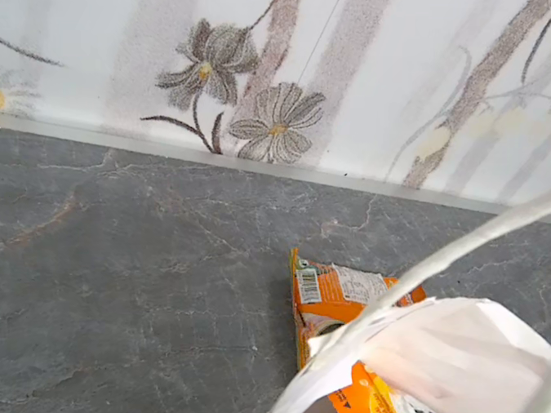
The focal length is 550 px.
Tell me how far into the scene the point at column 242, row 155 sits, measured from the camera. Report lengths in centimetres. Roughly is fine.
The camera is 63 cm from the point at column 242, row 155.
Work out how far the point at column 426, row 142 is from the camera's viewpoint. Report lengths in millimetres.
It's 691 mm away.
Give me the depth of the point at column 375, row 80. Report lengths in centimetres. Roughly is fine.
About 60 cm from the camera.
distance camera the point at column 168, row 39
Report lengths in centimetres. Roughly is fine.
About 51 cm from the camera.
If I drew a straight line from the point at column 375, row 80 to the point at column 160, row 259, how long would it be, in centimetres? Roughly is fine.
30 cm
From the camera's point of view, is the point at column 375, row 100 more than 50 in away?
No
